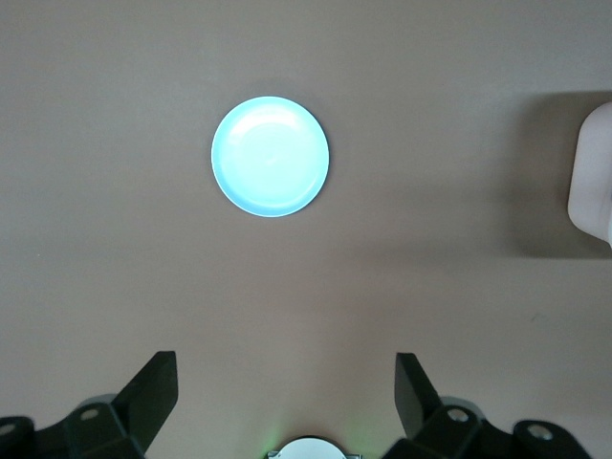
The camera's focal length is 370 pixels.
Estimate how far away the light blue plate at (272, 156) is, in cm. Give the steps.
True size ≈ 18.4 cm
Opposite edges: (270, 97), (270, 216)
Apparent size = 216 − 97 = 119 px
Distance from the camera = focal length × true size / apparent size = 370 × 18.4 / 119 = 57.2 cm
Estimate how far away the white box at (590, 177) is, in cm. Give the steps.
True size ≈ 17.0 cm
Opposite edges: (590, 115), (590, 233)
Apparent size = 233 − 115 = 118 px
Distance from the camera = focal length × true size / apparent size = 370 × 17.0 / 118 = 53.3 cm
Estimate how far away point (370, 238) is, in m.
0.62
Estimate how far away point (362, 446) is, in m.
0.71
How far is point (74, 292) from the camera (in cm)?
67.8
